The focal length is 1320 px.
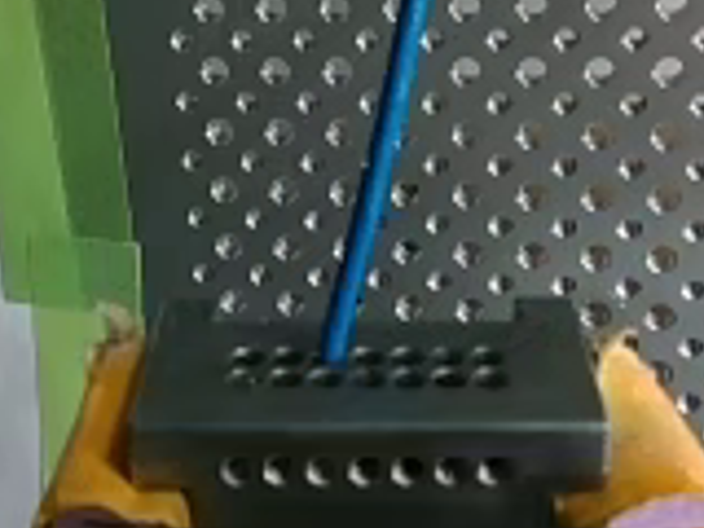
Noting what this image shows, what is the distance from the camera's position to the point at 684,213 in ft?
1.335

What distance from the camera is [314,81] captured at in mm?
411

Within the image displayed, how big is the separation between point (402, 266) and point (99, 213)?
104mm

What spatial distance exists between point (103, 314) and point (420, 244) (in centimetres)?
11.5

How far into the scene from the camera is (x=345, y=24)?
401 mm

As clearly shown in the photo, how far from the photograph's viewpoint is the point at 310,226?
16.99 inches

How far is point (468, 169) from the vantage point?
1.354 ft

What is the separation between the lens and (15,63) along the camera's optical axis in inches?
16.78

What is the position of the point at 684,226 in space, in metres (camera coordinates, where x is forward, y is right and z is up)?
(0.409, 0.102, 0.012)

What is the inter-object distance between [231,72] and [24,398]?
0.490 ft

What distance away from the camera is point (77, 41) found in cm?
41.9

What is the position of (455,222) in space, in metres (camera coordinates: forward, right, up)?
(0.421, 0.033, 0.013)

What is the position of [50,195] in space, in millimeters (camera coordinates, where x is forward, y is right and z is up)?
(443, -101, 23)

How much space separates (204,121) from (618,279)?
0.462 ft

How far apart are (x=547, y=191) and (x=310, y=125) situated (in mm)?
77

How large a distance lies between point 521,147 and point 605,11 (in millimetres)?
49

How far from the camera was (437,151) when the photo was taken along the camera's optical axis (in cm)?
41.3

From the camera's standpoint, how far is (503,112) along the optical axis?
1.331 feet
